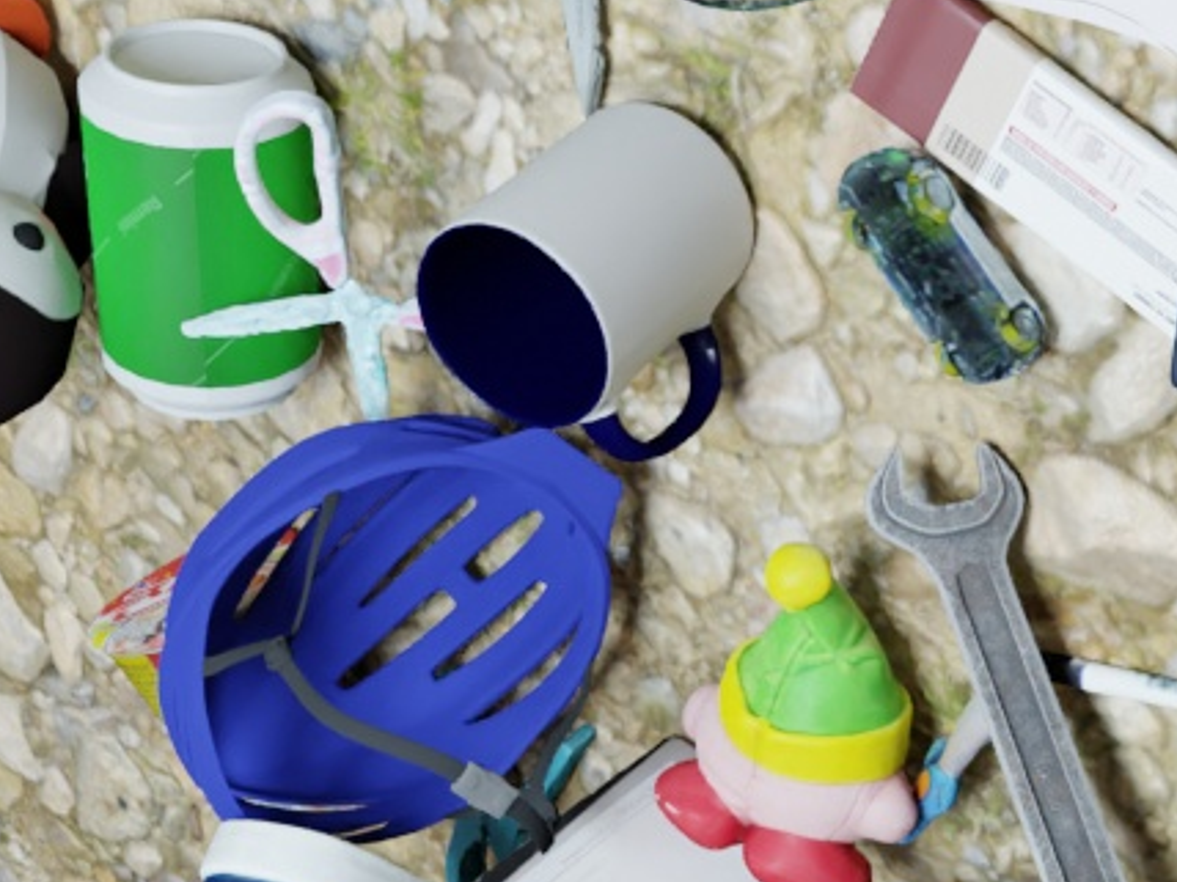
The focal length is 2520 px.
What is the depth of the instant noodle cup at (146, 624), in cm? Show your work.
Opposite edges: (306, 516), (138, 695)
Real size ≈ 10.9 cm
Size in pixels = √((306 − 138)² + (695 − 516)²) = 245 px
Depth = focal length × real size ÷ size in pixels = 2520 × 10.9 ÷ 245 = 112.1 cm
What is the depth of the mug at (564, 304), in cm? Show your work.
Opposite edges: (625, 103), (625, 461)
Real size ≈ 12.5 cm
Size in pixels = 461 − 103 = 358 px
Depth = focal length × real size ÷ size in pixels = 2520 × 12.5 ÷ 358 = 88.0 cm
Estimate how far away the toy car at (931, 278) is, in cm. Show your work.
Opposite edges: (865, 154), (1020, 371)
Real size ≈ 8.9 cm
Size in pixels = √((1020 − 865)² + (371 − 154)²) = 267 px
Depth = focal length × real size ÷ size in pixels = 2520 × 8.9 ÷ 267 = 84.0 cm
